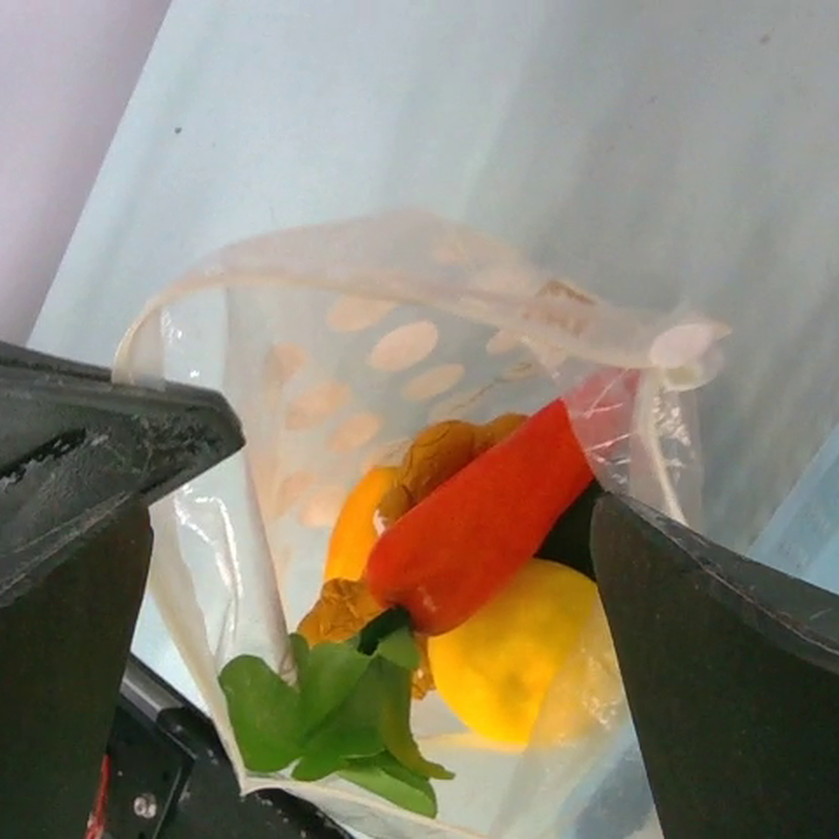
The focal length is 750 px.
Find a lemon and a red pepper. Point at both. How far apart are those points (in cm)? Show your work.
Lemon: pixel (499, 659), depth ~ 26.7 cm
Red pepper: pixel (451, 551), depth ~ 25.6 cm
Gap across the image ~ 4.4 cm
Depth gap = 26.7 - 25.6 = 1.1 cm
Straight-line distance = sqrt(gap across the image**2 + depth gap**2) = sqrt(4.4**2 + 1.1**2) = 4.5 cm
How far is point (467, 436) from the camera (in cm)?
30.2
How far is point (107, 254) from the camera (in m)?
0.635
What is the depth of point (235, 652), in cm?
21.3
